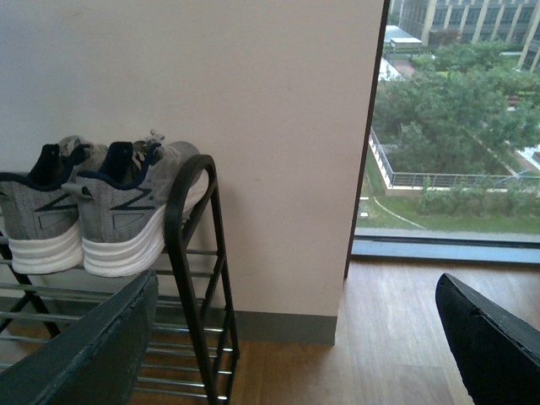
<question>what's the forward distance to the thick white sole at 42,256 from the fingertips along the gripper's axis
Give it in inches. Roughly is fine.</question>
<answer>8 inches.</answer>
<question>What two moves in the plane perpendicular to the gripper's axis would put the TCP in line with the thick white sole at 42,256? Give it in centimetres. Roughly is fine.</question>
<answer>Left by 26 centimetres; down by 16 centimetres.</answer>
